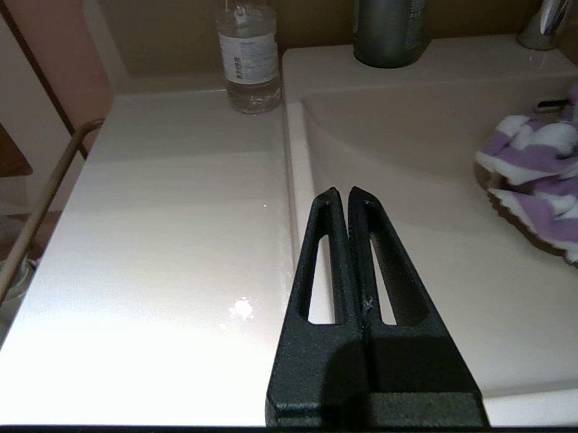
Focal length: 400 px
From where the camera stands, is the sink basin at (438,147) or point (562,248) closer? point (562,248)
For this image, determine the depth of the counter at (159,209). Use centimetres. 38.1
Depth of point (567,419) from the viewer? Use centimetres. 19.9
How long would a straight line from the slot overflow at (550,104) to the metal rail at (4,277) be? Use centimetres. 56.0
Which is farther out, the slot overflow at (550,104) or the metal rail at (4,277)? slot overflow
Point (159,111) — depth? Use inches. 19.8
